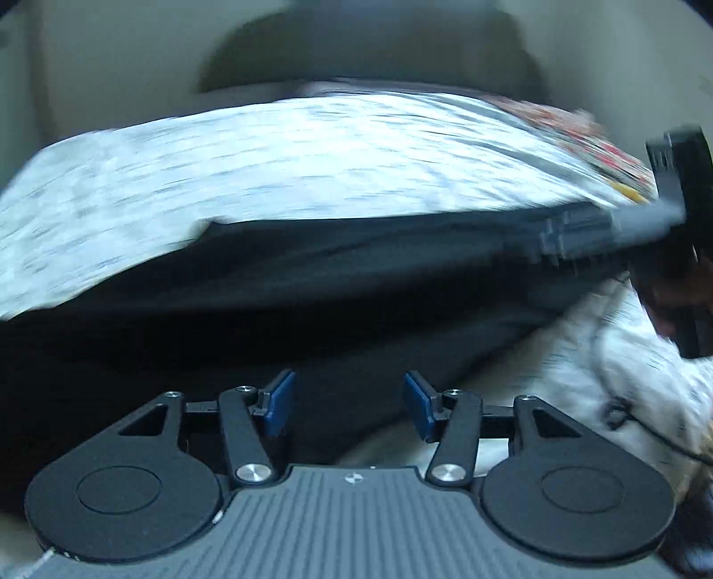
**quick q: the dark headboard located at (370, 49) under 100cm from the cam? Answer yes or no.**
No.

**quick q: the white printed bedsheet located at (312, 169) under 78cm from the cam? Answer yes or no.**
Yes.

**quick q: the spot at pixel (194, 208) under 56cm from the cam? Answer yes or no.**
Yes.

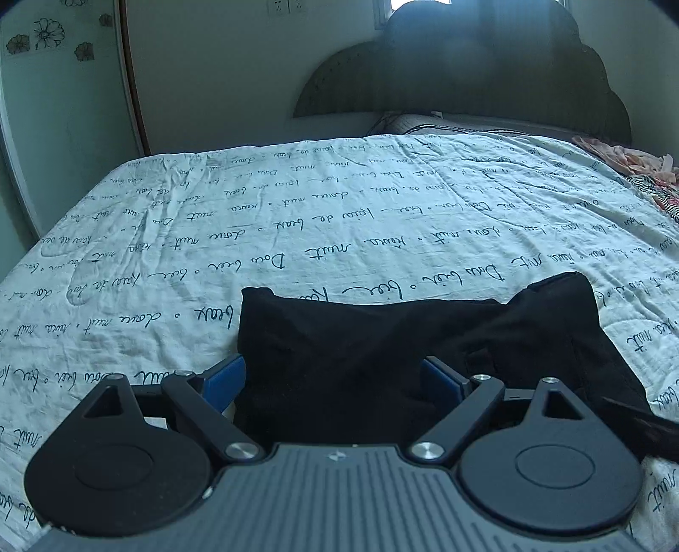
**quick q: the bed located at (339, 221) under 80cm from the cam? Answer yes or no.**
Yes.

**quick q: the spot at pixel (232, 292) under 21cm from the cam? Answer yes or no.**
No.

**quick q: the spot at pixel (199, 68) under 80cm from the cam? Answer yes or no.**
No.

